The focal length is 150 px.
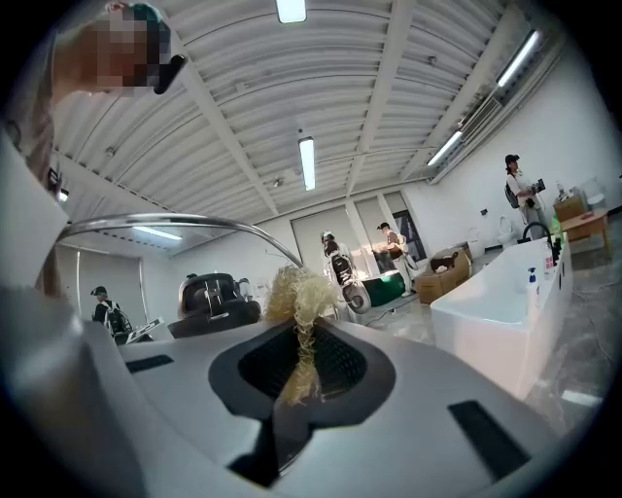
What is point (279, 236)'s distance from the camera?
3750mm

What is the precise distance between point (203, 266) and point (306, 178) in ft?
11.90

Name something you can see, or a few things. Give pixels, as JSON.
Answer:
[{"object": "straw-coloured scrubber", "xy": [304, 298]}]

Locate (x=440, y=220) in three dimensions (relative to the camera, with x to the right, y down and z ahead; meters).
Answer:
(3.878, -0.739, 3.426)

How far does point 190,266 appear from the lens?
3598 mm

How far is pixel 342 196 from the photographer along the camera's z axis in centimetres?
388.0

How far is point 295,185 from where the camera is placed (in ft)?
9.92

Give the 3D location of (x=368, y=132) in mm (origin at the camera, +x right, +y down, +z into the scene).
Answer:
(928, -1740, 1846)

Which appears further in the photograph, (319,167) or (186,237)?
(186,237)

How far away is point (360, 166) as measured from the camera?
2.64 m

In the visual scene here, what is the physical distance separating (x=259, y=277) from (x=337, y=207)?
2.76 meters

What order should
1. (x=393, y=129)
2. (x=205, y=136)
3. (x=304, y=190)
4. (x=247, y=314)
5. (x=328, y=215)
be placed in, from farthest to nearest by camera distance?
(x=328, y=215)
(x=304, y=190)
(x=393, y=129)
(x=205, y=136)
(x=247, y=314)

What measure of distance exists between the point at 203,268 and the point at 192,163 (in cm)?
300.2

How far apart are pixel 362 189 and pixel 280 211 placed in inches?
89.38

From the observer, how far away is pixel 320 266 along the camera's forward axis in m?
3.60

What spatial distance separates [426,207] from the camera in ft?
11.76

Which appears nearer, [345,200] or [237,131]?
[237,131]

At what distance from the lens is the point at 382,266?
3479 mm
